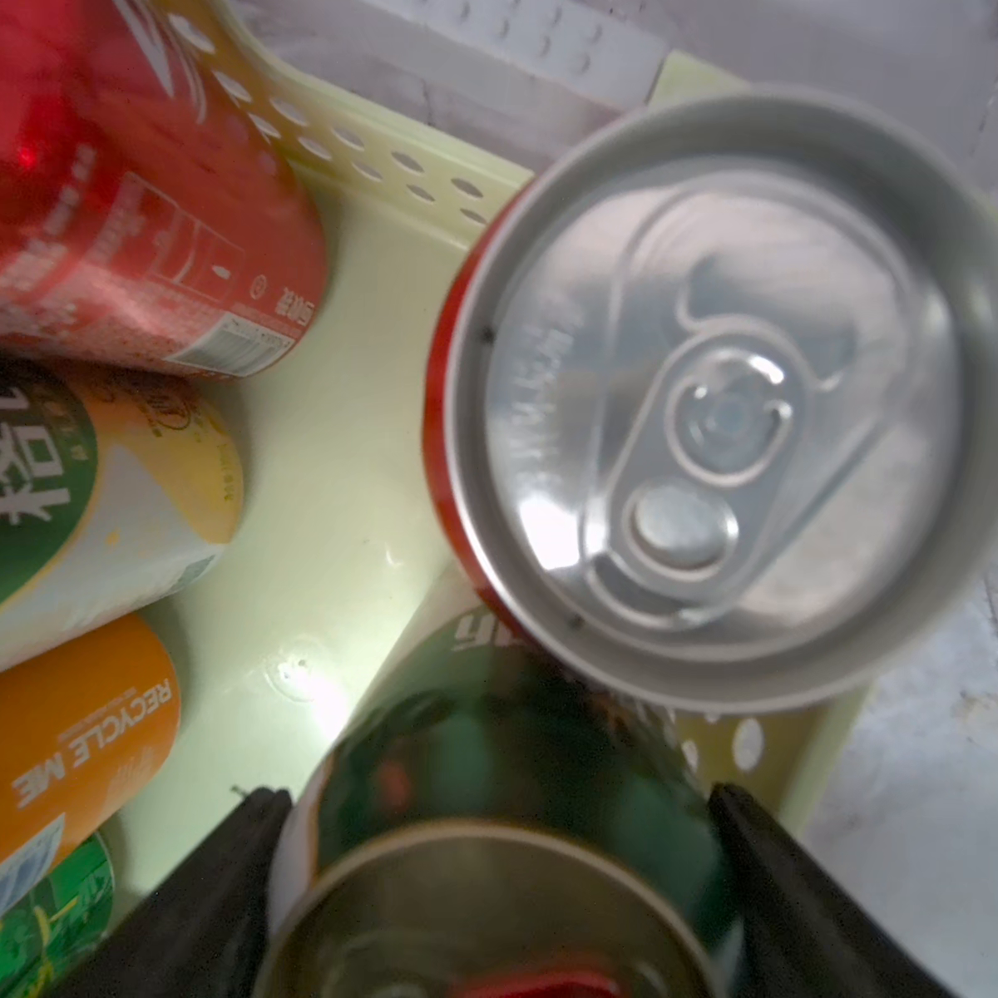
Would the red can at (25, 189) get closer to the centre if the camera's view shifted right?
No.
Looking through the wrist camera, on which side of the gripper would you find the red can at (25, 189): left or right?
Left.
